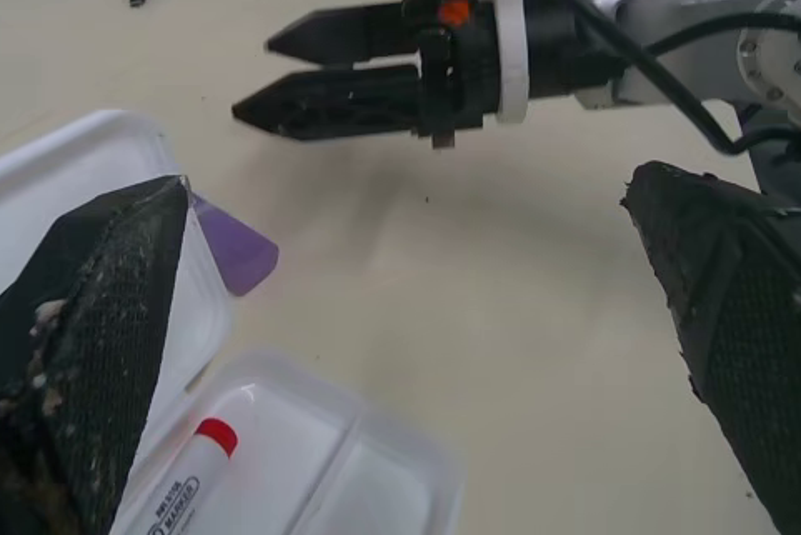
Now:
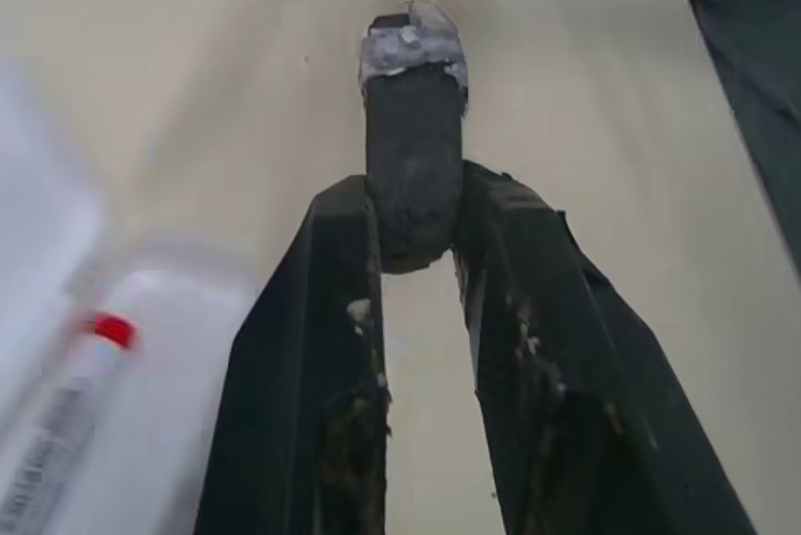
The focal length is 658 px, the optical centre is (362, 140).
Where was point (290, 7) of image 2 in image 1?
[394, 195]
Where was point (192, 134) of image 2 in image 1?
[297, 293]
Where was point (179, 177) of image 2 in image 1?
[282, 329]
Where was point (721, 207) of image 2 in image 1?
hidden
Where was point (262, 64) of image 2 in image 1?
[364, 242]
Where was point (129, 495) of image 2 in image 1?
out of view
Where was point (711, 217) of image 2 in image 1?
hidden
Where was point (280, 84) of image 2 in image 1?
[377, 263]
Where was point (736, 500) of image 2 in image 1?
on the gripper
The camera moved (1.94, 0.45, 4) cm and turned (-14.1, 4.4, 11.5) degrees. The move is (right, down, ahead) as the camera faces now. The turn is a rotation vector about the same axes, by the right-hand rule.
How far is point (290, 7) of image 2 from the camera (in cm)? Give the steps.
Same point in image 1: (394, 195)
Lens distortion: small
With the camera's turn undone = (394, 195) rotated by (14.1, -4.4, -11.5) degrees = (338, 31)
Disparity in x = 338 - 290 = 48 px
Pixels from centre = 338 - 362 = -24 px
Depth = (focal length * move right - pixels from centre * move ahead) / disparity = (658 * 1.94 - (-24) * 4) / 48 = (1276.52 - (-96)) / 48 = 1372.52 / 48 = 28.6 cm
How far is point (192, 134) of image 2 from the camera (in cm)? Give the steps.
Same point in image 1: (297, 293)
Lens distortion: small
With the camera's turn undone = (297, 293) rotated by (14.1, -4.4, -11.5) degrees = (263, 145)
Disparity in x = 263 - 192 = 71 px
Pixels from centre = 263 - 362 = -99 px
Depth = (focal length * move right - pixels from centre * move ahead) / disparity = (658 * 1.94 - (-99) * 4) / 71 = (1276.52 - (-396)) / 71 = 1672.52 / 71 = 23.6 cm
